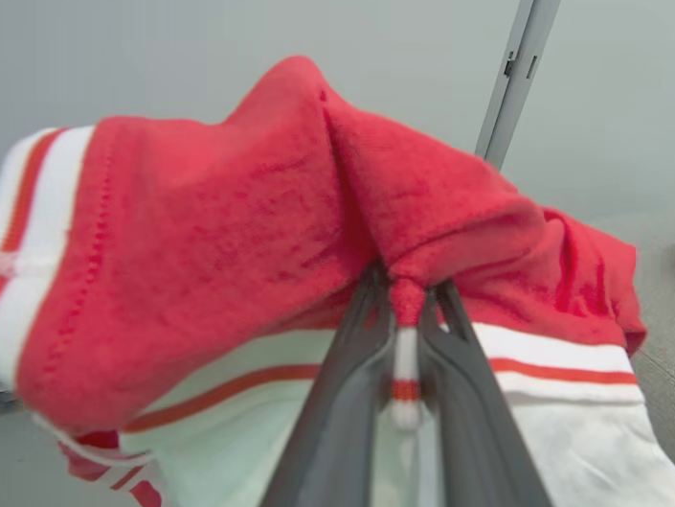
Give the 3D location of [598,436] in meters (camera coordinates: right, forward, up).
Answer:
(0.066, 0.111, -0.046)

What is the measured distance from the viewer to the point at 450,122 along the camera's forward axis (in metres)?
0.68

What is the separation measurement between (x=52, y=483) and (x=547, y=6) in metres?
0.89

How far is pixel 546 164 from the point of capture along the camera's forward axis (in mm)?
839

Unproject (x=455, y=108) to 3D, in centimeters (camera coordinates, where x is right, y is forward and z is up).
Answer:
(17.5, 67.3, 21.5)

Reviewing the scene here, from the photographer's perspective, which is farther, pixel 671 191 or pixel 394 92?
pixel 671 191

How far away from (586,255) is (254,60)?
45.9cm

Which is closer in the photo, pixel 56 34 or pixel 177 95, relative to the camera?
pixel 56 34

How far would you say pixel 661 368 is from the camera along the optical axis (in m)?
0.37

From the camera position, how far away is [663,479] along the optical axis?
0.343ft

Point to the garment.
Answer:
(210, 244)

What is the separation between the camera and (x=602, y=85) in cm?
79.0

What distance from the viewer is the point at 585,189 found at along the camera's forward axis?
948 millimetres

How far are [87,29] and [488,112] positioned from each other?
53.9cm

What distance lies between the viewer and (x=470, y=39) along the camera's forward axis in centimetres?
61.9

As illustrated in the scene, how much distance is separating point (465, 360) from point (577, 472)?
64 mm

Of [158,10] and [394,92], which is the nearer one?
[158,10]

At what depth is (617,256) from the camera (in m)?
0.14
